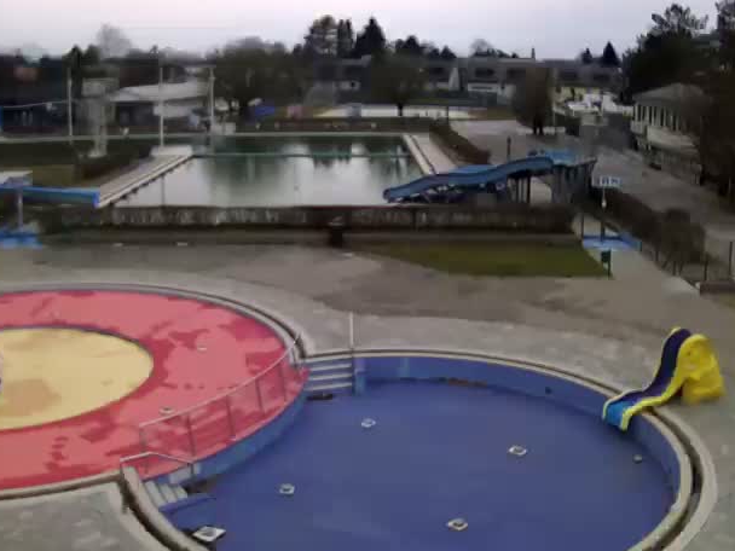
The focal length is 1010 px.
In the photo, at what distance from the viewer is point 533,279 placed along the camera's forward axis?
26.9 m

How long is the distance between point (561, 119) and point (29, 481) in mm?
63522

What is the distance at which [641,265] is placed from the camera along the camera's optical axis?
2862 centimetres

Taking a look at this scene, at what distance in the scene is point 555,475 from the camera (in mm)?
15908

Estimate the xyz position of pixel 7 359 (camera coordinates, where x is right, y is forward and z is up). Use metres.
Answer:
(-7.36, 20.58, -1.72)

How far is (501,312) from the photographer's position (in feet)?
77.8

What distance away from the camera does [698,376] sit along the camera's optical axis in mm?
17601

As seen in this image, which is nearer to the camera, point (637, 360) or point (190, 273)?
point (637, 360)

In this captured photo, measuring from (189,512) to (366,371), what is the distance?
625 cm

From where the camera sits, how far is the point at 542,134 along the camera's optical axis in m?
68.5

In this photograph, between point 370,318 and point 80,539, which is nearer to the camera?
point 80,539

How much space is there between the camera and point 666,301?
2465 centimetres

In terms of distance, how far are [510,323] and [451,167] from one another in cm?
2981

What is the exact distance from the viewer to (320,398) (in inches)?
750

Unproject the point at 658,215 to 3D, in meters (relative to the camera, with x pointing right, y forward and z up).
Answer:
(9.41, 32.89, 1.94)

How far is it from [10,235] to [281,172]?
2344 cm

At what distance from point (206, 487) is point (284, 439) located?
2192 mm

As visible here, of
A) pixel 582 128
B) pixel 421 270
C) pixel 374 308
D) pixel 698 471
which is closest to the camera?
pixel 698 471

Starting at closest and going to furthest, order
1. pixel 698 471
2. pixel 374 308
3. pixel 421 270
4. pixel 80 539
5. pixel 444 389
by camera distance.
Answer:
pixel 80 539
pixel 698 471
pixel 444 389
pixel 374 308
pixel 421 270

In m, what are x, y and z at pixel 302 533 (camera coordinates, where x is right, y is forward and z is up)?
(-0.90, 14.02, -3.58)

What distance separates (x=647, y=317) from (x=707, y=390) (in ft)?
19.1

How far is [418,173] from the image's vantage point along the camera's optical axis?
52.2 meters

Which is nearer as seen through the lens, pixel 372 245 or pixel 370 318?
pixel 370 318
